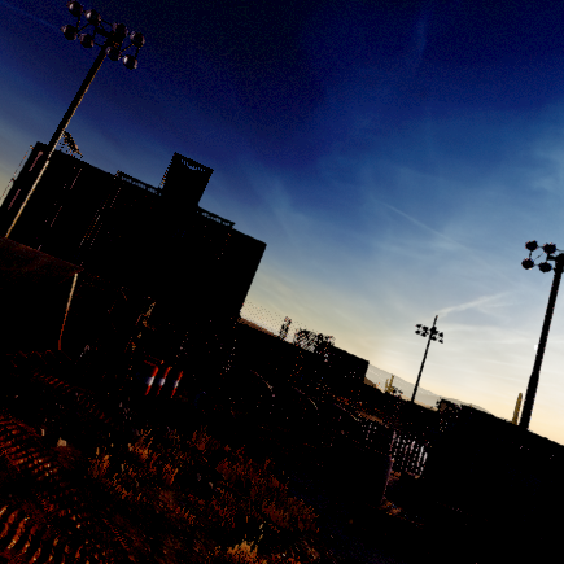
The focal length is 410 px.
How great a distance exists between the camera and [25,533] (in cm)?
477

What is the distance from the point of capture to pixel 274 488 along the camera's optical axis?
9.85 m

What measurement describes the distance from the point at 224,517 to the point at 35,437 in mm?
3421

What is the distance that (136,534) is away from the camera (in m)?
5.79

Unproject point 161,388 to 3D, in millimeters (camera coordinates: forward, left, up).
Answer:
(14152, 4111, -3441)

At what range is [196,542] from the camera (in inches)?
247

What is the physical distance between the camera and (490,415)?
13290 millimetres

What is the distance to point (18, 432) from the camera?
6604 mm

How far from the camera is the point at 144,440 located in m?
8.82

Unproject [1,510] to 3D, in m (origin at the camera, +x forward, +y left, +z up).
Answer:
(4.94, 3.28, -2.60)

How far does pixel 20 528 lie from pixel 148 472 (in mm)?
3057

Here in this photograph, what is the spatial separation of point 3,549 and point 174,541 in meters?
2.28

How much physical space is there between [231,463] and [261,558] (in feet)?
11.9

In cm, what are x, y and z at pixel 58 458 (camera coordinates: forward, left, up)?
(646, 343, -263)

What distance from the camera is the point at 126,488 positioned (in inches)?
262

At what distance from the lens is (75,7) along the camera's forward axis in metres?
13.0
